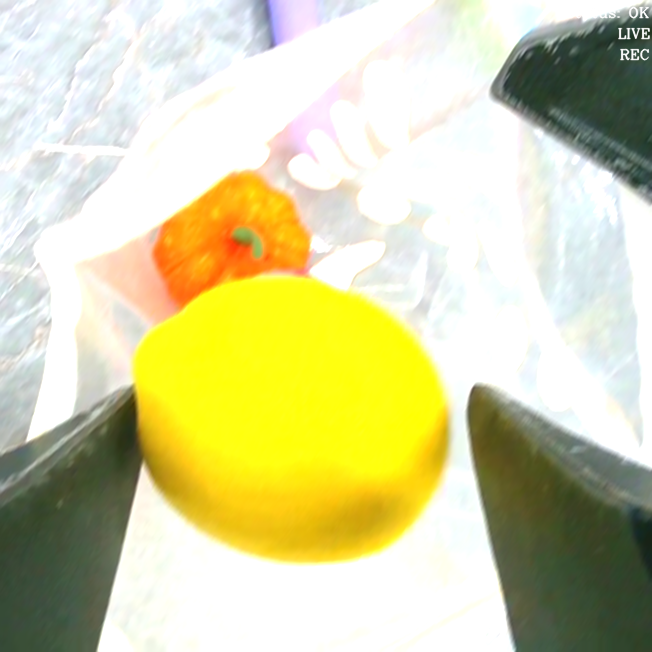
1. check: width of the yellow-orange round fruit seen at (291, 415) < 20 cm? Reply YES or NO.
YES
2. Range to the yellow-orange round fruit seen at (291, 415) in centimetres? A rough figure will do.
12 cm
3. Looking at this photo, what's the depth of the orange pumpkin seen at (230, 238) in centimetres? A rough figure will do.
30 cm
